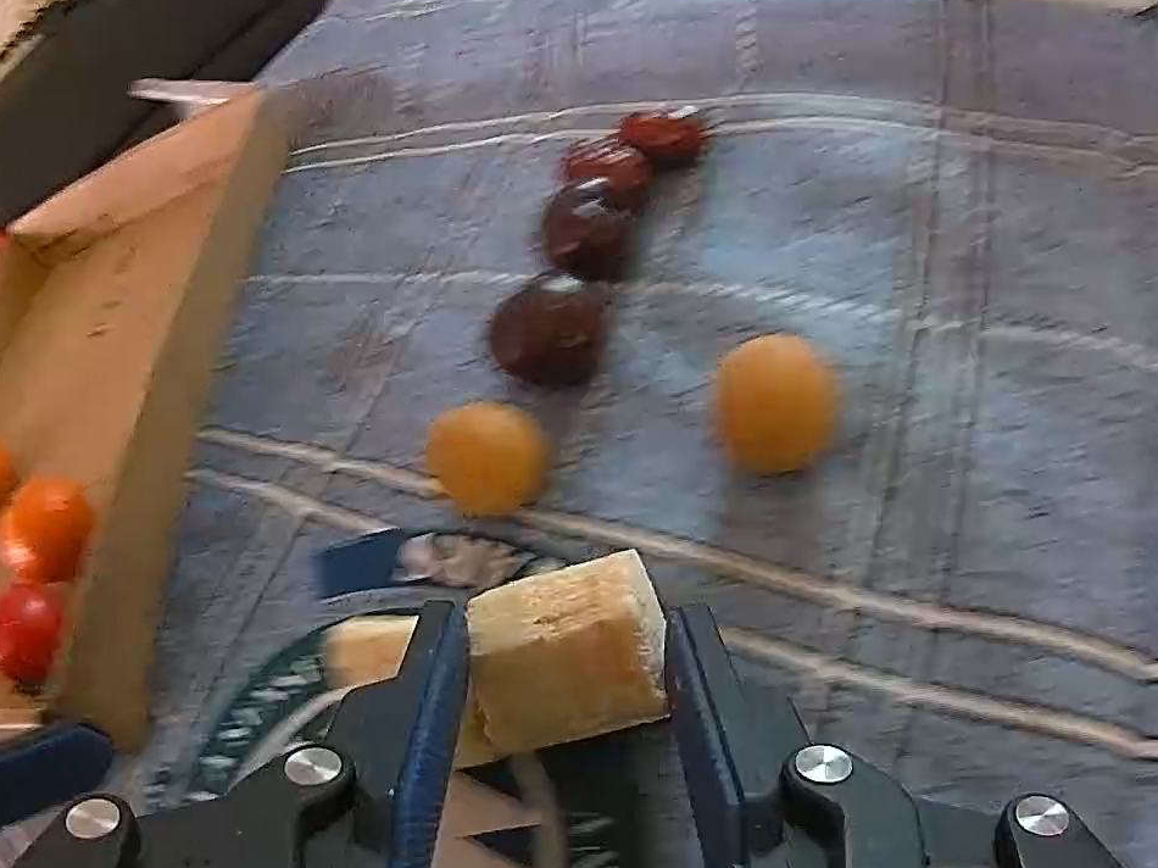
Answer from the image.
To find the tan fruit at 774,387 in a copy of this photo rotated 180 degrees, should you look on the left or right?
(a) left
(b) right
a

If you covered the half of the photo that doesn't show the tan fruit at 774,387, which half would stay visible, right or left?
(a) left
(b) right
b

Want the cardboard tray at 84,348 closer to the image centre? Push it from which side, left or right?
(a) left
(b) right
a

